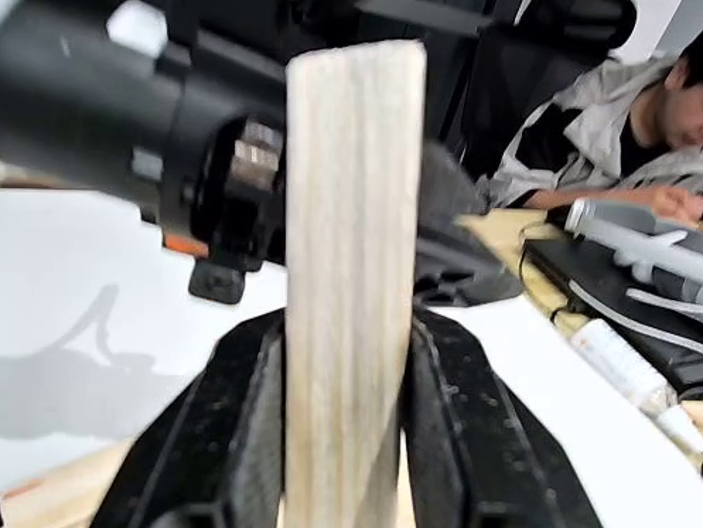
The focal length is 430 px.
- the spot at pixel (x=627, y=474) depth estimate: 0.335 m
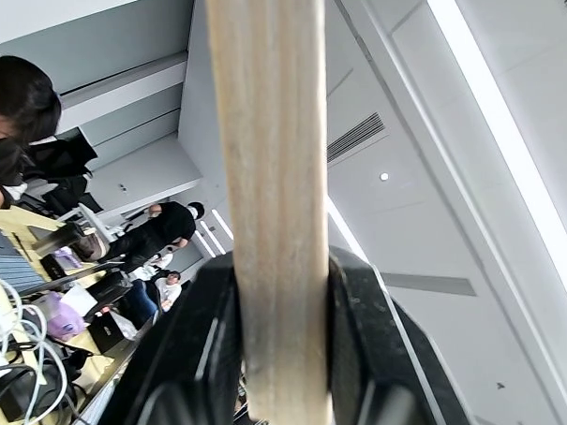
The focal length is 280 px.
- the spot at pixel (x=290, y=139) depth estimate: 0.067 m
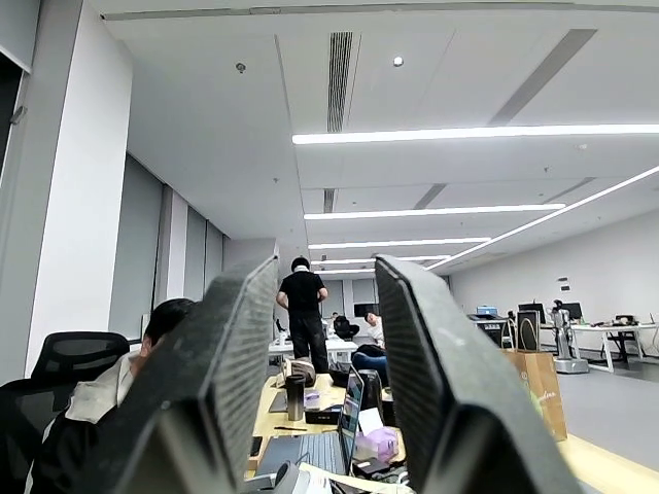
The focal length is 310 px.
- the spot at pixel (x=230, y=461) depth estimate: 0.064 m
